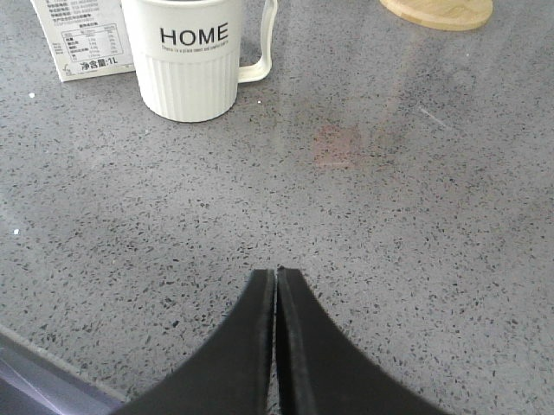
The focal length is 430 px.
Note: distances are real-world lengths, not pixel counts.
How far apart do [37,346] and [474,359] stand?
0.743 ft

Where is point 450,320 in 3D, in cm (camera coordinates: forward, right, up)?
(24.4, 10.0, -7.0)

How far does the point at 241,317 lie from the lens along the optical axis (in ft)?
0.282

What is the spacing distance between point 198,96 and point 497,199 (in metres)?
0.228

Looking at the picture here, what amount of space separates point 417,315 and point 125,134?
0.761 ft

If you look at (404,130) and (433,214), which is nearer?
(433,214)

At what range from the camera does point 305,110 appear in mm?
353

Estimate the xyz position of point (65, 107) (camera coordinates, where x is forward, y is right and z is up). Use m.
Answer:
(0.323, -0.157, 0.068)

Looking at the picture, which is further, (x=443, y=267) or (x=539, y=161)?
(x=539, y=161)

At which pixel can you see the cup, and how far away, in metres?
(186, 56), 0.283 metres

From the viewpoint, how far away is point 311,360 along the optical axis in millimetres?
71

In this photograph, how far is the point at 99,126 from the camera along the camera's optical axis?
315mm

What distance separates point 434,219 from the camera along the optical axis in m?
0.292

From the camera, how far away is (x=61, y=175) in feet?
0.926

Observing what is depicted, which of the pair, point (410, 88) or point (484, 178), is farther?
point (410, 88)

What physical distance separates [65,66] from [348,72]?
0.239m

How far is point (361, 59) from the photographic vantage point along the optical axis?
41.1 cm

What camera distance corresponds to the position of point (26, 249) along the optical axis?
24.6 centimetres
